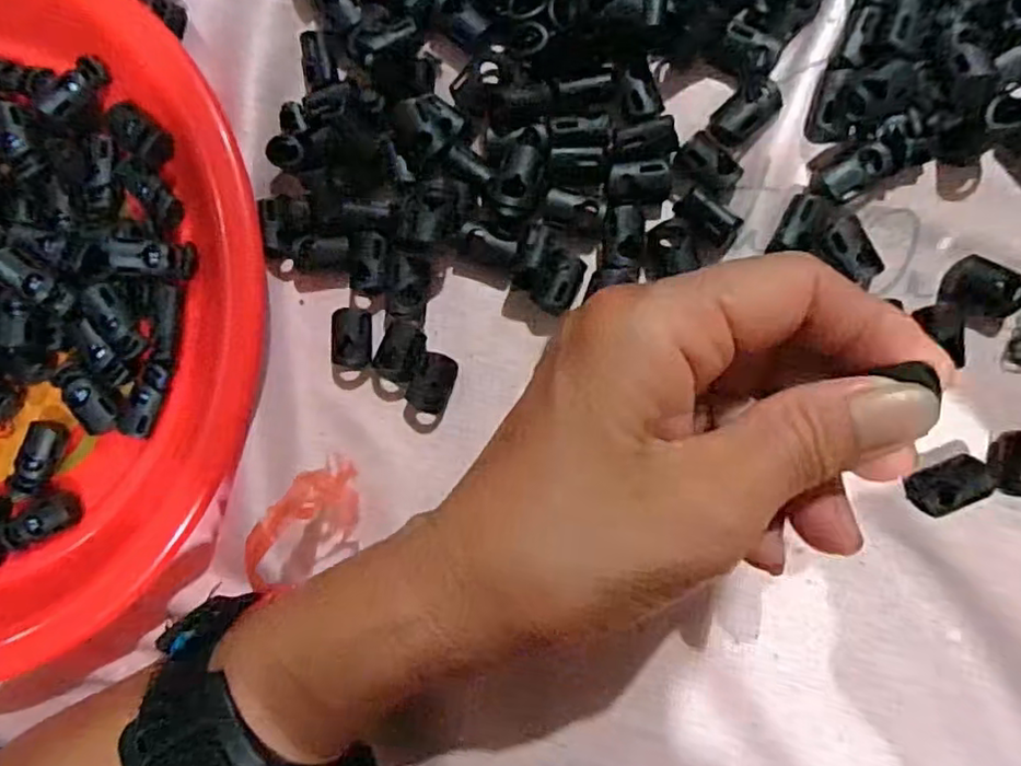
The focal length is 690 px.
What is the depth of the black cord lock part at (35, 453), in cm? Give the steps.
Edge pixels: (56, 420), (23, 496)
Physical span ≈ 2.9 cm
Span in pixels = √((56 - 23)² + (496 - 420)²) = 83 px
Distance = focal length × physical span / span in pixels = 690 × 2.9 / 83 = 24.1 cm
